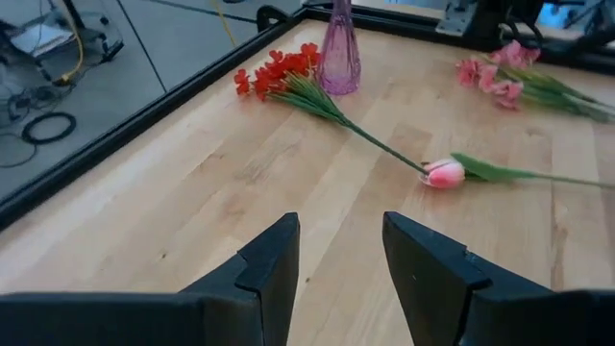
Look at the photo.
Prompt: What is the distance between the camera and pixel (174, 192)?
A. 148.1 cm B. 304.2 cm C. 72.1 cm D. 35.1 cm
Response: D

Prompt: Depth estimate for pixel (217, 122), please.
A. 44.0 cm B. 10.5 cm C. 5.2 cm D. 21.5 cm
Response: A

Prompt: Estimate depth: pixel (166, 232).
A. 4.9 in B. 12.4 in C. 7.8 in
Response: B

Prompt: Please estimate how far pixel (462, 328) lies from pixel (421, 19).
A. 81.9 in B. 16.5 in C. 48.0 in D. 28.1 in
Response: D

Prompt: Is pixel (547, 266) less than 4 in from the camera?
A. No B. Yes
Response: A

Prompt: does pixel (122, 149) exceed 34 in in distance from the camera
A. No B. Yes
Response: A

